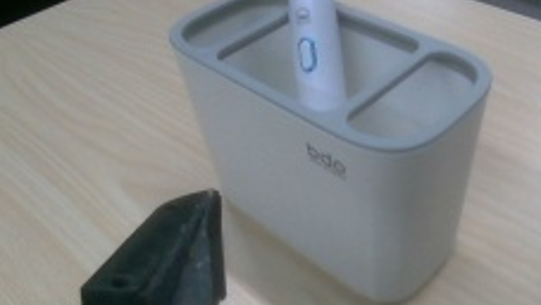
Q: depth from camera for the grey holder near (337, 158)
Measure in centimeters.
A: 20.0
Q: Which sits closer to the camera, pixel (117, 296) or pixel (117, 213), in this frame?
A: pixel (117, 296)
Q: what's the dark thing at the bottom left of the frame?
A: It looks like a black gripper finger.
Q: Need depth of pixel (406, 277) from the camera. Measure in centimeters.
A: 24.1
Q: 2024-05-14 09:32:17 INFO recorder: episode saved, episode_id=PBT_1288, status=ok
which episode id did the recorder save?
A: The recorder saved episode PBT_1288.
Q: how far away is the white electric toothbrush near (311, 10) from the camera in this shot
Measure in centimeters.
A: 24.8
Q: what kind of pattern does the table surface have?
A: light wood grain
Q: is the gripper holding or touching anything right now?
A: No, it doesn't appear to be holding or touching anything.
